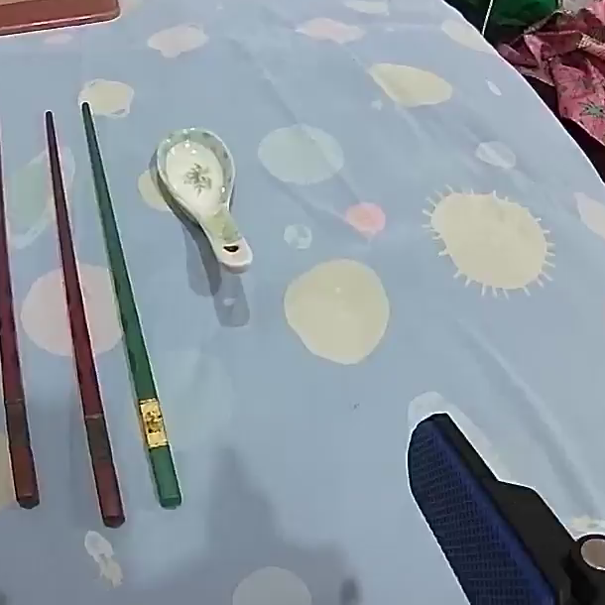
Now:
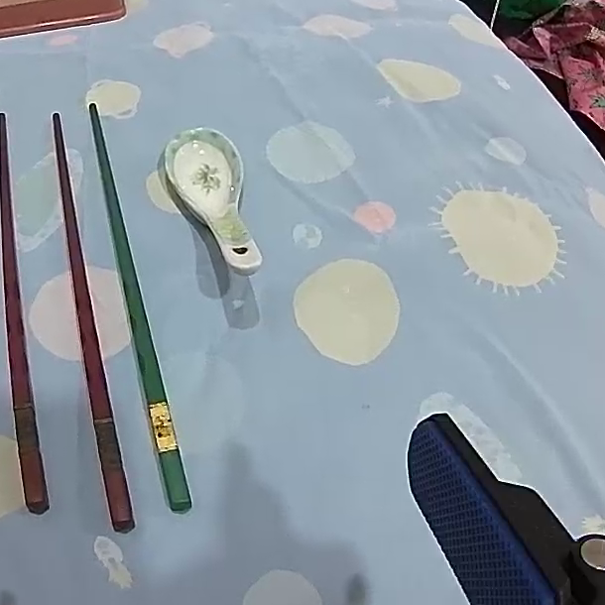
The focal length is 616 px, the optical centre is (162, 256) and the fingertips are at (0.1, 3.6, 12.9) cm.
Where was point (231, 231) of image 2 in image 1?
[222, 229]
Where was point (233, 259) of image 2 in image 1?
[224, 257]
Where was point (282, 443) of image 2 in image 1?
[272, 442]
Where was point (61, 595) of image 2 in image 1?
[51, 589]
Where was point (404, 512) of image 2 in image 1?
[397, 512]
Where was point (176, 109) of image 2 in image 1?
[168, 109]
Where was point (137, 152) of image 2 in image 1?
[129, 151]
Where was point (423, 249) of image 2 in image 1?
[414, 250]
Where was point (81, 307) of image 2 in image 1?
[73, 304]
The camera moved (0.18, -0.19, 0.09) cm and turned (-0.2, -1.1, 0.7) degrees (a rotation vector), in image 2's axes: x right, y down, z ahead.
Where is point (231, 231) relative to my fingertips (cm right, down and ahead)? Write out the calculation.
In image 1: (222, 229)
Lens distortion: small
Corrected for the turn = (222, 229) rotated by (0.2, 1.1, -0.7) degrees = (234, 226)
Parallax in y = 226 - 231 = -5 px, too small to triangulate
Depth ≈ 25.5 cm
Right of the camera = (x - centre x) · depth / focal length = (231 - 162) · 25.5 / 616 = 2.9 cm
Down from the camera = (y - centre y) · depth / focal length = (231 - 256) · 25.5 / 616 = -1.0 cm
Offset = (right, down, depth) - fingertips = (2.9, -1.0, 25.5) - (0.1, 3.6, 12.9) = (2.8, -4.6, 12.6) cm
Would the fingertips close on that exact spot? no
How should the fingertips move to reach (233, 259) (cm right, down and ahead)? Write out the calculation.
In image 1: (224, 257)
Lens distortion: small
Corrected for the turn = (224, 257) rotated by (0.2, 1.1, -0.7) degrees = (236, 254)
Parallax in y = 254 - 259 = -5 px, too small to triangulate
Depth ≈ 23.7 cm
Right of the camera = (x - centre x) · depth / focal length = (233 - 162) · 23.7 / 616 = 2.7 cm
Down from the camera = (y - centre y) · depth / focal length = (259 - 256) · 23.7 / 616 = 0.1 cm
Offset = (right, down, depth) - fingertips = (2.7, 0.1, 23.7) - (0.1, 3.6, 12.9) = (2.6, -3.5, 10.8) cm
Would the fingertips close on that exact spot? no
